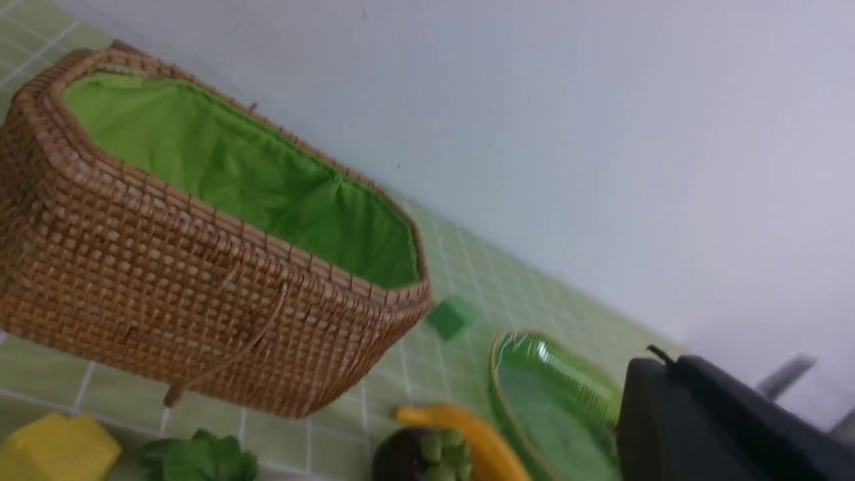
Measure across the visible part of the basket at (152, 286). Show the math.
Physical size ≈ 19.5 cm
Opposite edges: (141, 375), (260, 116)
Apparent size = √((260 − 141)² + (375 − 116)²) = 285 px
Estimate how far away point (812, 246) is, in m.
1.053
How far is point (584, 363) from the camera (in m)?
0.701
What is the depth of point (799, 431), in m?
0.089
